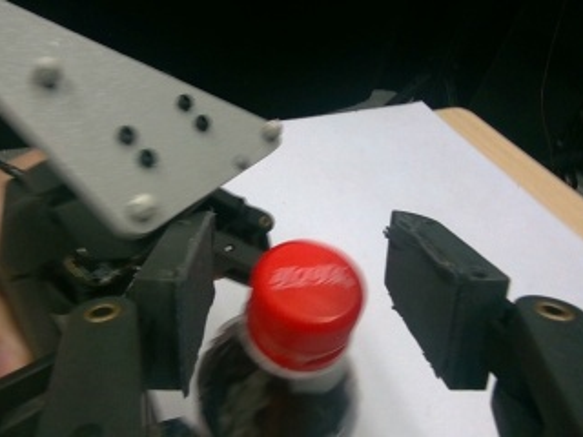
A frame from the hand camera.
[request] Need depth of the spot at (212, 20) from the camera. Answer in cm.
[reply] ~104.0 cm
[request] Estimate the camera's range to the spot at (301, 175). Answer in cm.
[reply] ~45.8 cm
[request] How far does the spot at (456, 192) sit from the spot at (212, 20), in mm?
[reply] ~856 mm
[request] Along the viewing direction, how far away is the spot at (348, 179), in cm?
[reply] ~46.3 cm
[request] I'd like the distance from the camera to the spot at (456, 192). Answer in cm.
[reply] ~47.1 cm
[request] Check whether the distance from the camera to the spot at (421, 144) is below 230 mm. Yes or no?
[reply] No
